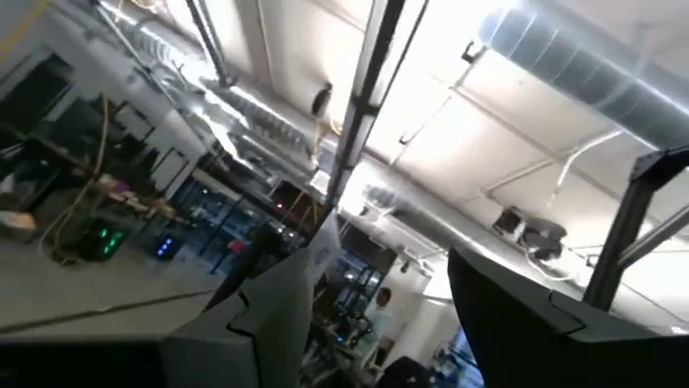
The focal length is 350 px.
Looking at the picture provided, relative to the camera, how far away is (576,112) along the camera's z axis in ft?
7.106

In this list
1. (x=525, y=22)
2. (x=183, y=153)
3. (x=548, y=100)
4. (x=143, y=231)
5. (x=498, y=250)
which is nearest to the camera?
(x=525, y=22)

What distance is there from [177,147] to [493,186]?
431.7 cm

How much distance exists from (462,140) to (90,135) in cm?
416.4

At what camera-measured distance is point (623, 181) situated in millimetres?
2467

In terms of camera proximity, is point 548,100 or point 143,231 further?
point 143,231

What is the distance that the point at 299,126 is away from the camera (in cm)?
379.4

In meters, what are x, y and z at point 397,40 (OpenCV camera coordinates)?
(0.234, -0.730, 1.614)

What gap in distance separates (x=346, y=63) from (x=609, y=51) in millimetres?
1849

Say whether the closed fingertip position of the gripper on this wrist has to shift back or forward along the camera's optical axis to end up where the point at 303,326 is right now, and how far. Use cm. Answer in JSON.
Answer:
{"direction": "back", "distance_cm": 1.9}

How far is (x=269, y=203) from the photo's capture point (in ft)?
17.747

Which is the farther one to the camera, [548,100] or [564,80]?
[548,100]

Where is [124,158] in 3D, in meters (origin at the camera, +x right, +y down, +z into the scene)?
(-2.835, -0.490, 4.395)

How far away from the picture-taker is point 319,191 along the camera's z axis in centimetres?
531.6

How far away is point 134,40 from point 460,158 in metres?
3.826

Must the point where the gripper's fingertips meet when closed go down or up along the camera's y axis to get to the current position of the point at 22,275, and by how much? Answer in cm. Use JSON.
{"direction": "down", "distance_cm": 60.5}

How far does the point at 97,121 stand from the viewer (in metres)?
4.160

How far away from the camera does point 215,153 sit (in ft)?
18.172

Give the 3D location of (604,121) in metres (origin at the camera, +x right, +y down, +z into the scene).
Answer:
(1.583, -0.469, 2.123)

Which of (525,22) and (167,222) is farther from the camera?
(167,222)

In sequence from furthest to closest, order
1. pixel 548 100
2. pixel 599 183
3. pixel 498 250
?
pixel 498 250, pixel 599 183, pixel 548 100

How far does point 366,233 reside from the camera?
5.282 m

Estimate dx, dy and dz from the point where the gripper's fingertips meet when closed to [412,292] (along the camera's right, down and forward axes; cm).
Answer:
(94.0, 135.9, 494.4)

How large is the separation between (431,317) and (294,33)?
13.176 ft

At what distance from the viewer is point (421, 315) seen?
4.916 metres

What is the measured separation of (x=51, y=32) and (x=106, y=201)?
196.8cm

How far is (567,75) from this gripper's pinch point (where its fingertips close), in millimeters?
1797
